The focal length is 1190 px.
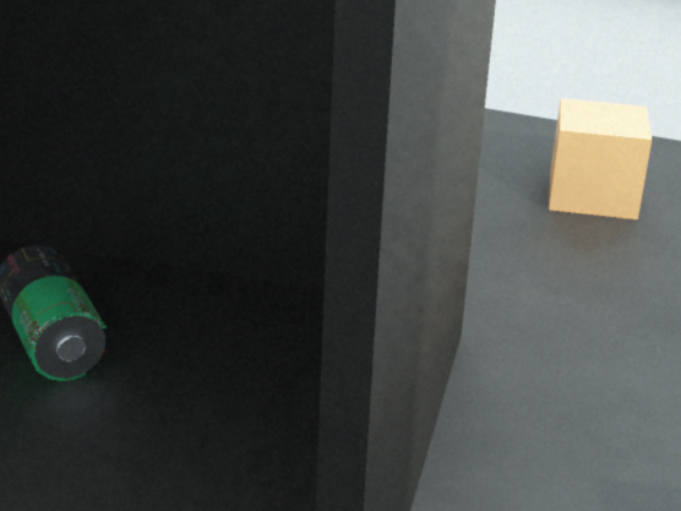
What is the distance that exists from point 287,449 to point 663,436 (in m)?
0.128

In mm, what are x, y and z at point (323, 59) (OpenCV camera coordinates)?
(-6, -68, 410)

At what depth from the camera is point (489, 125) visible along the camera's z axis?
0.636 meters

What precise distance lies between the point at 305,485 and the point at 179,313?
0.351ft

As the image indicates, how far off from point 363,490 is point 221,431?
12.3 cm

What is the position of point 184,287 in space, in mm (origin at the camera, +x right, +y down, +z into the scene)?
(-59, 12, 450)

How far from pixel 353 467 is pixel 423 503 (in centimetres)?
11.4

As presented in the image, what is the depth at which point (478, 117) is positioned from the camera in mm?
385

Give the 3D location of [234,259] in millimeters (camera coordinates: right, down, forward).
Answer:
(-41, 1, 456)

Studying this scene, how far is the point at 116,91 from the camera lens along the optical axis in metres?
0.435

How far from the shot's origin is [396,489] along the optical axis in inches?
12.35

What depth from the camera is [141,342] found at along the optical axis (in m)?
0.415

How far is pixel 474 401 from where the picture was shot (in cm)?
41.1

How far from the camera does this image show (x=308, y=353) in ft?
1.356

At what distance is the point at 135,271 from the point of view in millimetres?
459

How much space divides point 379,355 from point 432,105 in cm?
6.2

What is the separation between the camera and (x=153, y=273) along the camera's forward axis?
45.8 centimetres
